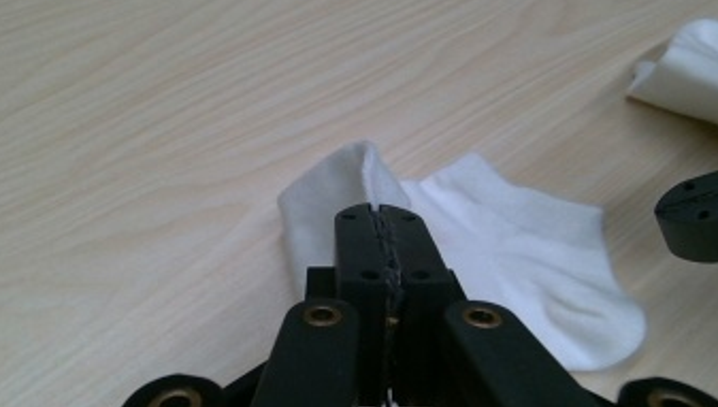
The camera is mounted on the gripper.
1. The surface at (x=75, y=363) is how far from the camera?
~5.7 inches
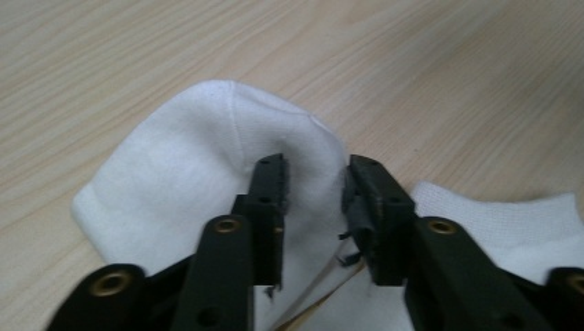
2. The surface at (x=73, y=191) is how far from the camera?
~4.9 inches
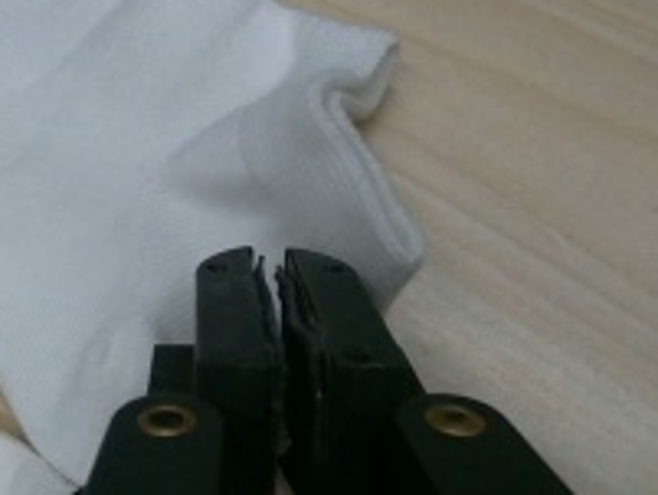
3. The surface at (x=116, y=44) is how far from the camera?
~5.0 inches
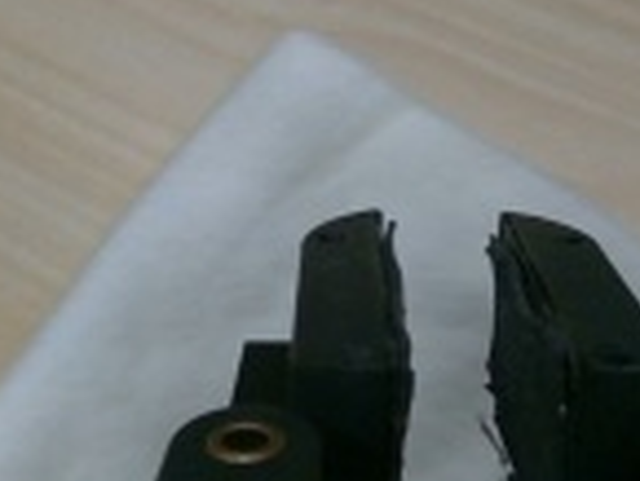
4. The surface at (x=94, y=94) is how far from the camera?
~7.1 inches
